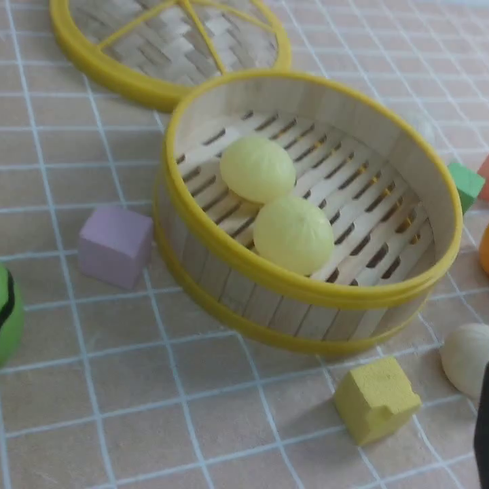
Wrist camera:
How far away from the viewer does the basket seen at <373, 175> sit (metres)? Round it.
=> Roughly 0.50 m
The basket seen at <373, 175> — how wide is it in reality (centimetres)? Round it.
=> Roughly 20 cm
